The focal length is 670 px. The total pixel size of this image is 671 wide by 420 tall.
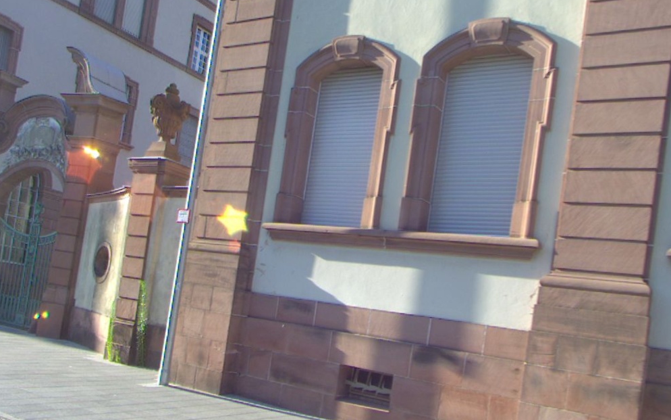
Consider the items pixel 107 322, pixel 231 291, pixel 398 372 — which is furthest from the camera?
pixel 107 322

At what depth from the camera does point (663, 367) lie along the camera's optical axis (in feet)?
21.6

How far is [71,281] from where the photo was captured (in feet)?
45.9

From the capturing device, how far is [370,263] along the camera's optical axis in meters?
8.66

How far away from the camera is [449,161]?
8650 millimetres

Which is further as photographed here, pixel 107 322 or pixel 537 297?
pixel 107 322

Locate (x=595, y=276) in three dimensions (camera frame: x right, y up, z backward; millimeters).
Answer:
(2737, -675, -7025)

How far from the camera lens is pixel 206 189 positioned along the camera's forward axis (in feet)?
33.8

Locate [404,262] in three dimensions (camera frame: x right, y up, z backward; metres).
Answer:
(0.86, -0.65, -8.42)

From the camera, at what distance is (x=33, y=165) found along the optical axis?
1630cm

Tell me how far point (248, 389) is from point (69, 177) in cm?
746

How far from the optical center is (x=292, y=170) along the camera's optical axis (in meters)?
9.67

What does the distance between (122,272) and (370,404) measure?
5.48 meters

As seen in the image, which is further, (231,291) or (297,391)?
(231,291)

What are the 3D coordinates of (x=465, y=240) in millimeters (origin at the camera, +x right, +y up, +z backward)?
(1527, -357, -7894)

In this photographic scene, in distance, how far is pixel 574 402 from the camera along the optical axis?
22.0 feet

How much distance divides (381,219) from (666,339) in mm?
3605

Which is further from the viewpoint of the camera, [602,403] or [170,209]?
[170,209]

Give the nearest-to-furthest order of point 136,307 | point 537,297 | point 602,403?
1. point 602,403
2. point 537,297
3. point 136,307

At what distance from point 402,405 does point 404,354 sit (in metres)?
0.61

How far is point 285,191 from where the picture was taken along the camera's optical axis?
31.6 ft

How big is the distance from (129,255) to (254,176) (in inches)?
128

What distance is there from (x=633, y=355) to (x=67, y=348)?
32.7 ft
